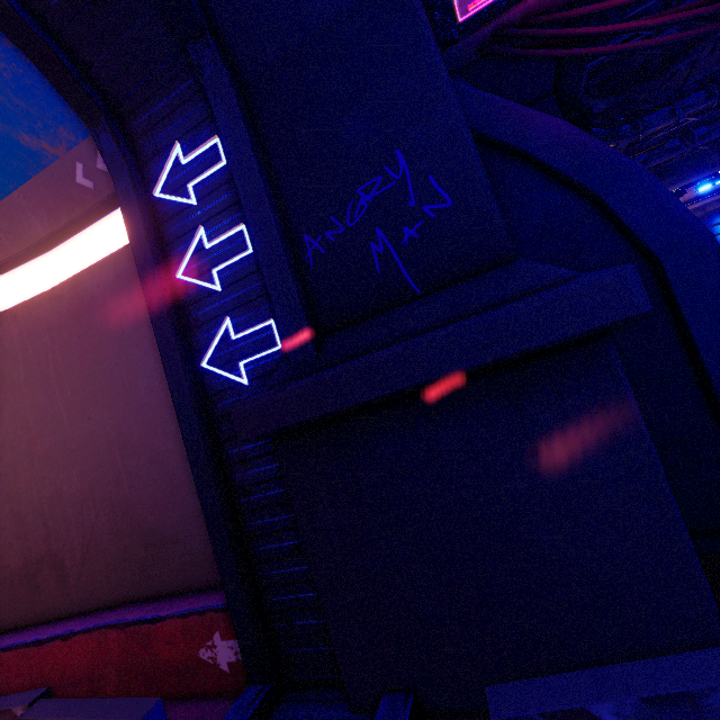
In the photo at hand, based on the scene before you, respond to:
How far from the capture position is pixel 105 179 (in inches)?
248

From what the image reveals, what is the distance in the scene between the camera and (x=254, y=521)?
5176 millimetres

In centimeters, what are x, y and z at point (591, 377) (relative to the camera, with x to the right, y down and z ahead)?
(217, 16, 339)

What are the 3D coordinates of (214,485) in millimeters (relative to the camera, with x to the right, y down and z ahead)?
(-2085, 1795, 5152)

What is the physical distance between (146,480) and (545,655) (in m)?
6.50

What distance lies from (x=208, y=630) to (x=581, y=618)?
16.8 ft

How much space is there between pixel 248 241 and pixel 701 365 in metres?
6.75

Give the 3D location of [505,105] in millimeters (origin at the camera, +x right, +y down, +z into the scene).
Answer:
(2411, -4216, 5957)

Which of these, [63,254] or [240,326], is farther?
[63,254]

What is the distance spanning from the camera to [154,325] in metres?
5.49

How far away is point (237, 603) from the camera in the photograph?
5.05 meters

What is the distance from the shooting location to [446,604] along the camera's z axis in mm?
3898

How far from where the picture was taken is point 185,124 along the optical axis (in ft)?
18.0

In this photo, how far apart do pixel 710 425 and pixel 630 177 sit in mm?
3899

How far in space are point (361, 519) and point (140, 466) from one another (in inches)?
186

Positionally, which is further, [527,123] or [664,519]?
[527,123]

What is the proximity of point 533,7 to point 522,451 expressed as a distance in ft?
21.7

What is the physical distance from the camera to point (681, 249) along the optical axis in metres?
5.19

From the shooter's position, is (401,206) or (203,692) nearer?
(401,206)

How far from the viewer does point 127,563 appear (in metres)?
6.72

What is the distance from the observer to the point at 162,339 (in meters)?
5.44

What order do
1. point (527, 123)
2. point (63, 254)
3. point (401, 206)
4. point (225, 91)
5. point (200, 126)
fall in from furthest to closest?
point (63, 254) > point (527, 123) > point (200, 126) > point (225, 91) > point (401, 206)

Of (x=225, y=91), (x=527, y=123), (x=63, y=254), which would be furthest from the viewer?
(x=63, y=254)
